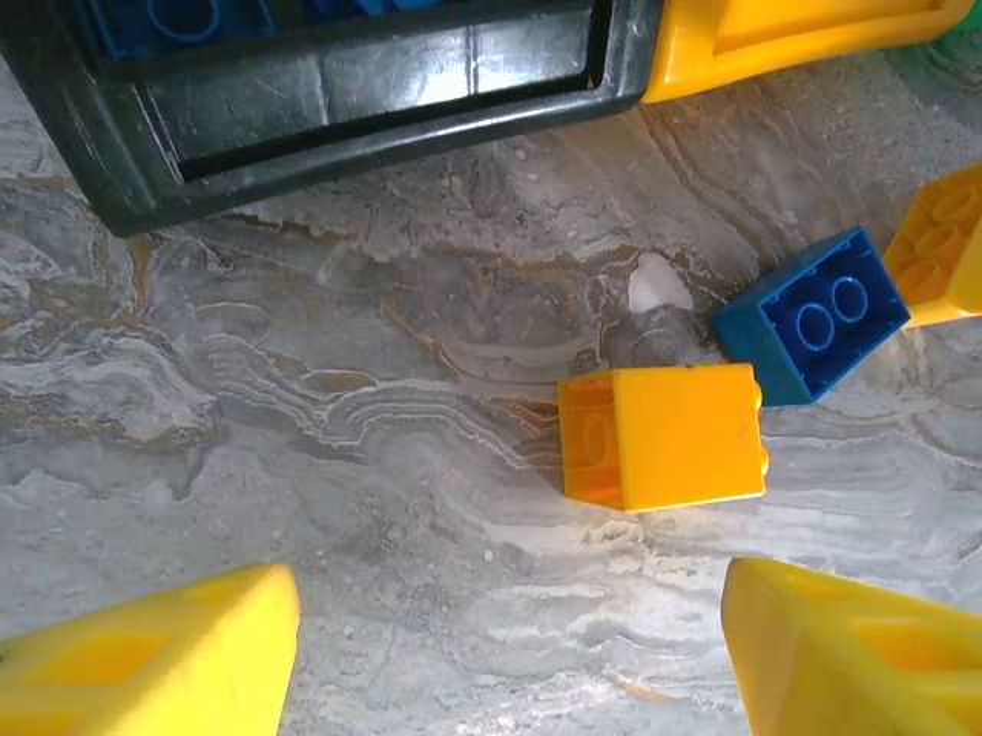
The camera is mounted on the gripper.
For someone standing opposite the camera and facing it, is the blue brick at (812,313) to their right or left of the yellow brick at (662,437)? Return JSON.
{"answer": "left"}
Looking at this photo's reflection in a mirror, which side of the picture is the yellow brick at (662,437) on, left or right? Return JSON.
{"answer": "left"}
